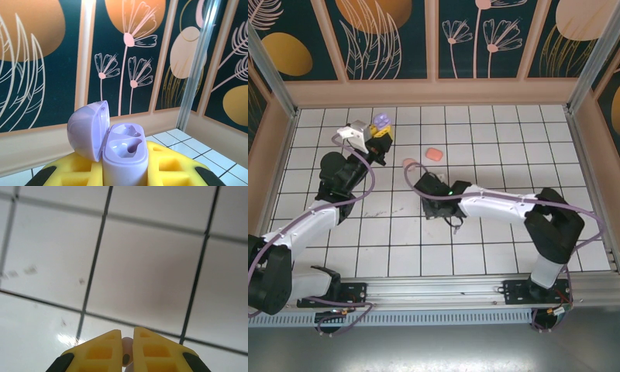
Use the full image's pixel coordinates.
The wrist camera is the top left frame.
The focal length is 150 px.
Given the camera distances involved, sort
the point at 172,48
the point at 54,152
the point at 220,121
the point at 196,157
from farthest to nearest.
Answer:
the point at 220,121 > the point at 172,48 > the point at 196,157 > the point at 54,152

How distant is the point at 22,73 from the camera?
0.397 meters

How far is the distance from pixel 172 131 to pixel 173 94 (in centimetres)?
19.9

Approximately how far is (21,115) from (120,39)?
38.4 cm

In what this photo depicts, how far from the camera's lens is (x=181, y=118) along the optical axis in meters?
0.880

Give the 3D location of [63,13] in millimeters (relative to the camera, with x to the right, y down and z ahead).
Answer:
(-160, -215, 409)

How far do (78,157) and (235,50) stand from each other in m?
0.821

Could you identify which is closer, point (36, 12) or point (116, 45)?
point (36, 12)

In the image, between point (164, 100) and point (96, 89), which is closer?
point (96, 89)

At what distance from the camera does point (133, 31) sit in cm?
54.5

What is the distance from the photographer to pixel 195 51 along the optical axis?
78.5 centimetres

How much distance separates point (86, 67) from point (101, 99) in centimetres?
13.1

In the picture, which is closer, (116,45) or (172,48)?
(116,45)

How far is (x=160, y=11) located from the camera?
587mm

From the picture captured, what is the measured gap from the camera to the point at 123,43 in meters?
0.537

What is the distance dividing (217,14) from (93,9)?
61.6 centimetres

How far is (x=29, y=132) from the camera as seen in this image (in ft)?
1.478

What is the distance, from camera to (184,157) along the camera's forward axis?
2.75 inches

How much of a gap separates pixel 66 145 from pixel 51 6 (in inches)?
16.91

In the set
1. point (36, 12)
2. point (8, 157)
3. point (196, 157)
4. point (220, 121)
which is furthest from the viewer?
point (220, 121)

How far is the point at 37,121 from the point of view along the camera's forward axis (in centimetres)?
45.6

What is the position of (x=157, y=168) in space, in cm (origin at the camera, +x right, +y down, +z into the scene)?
(1.4, 3.0, 6.2)

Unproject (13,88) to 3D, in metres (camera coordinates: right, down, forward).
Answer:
(-0.287, -0.015, 0.396)
